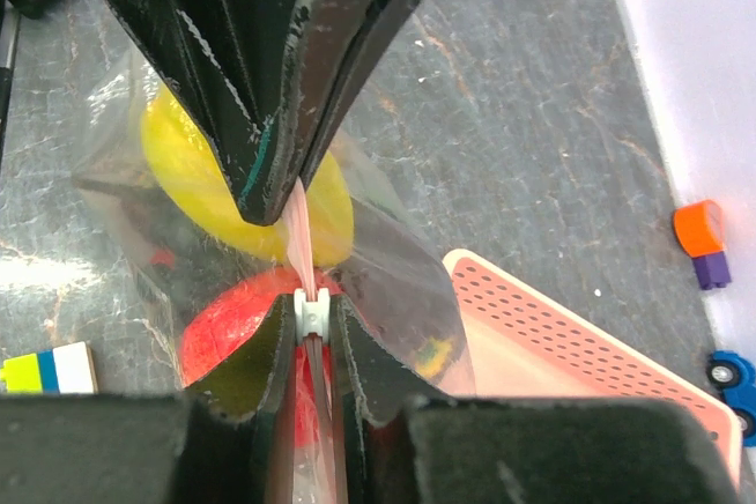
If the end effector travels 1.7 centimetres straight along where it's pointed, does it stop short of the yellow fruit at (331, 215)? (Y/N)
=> Y
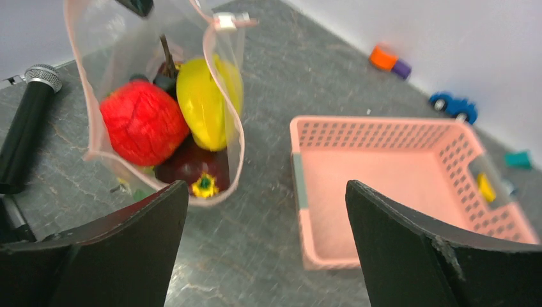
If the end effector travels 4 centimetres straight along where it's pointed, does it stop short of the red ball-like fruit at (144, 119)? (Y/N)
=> Y
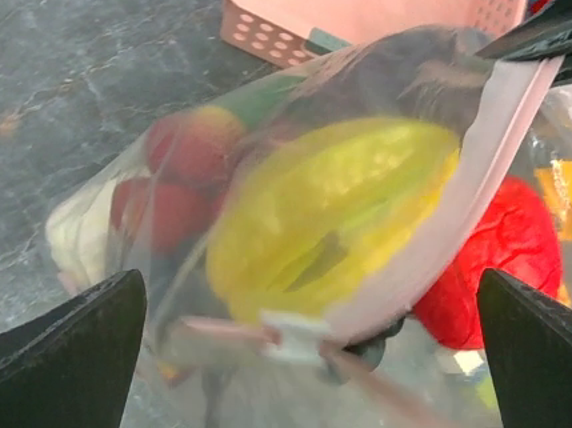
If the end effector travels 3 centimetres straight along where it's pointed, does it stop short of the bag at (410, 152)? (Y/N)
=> Y
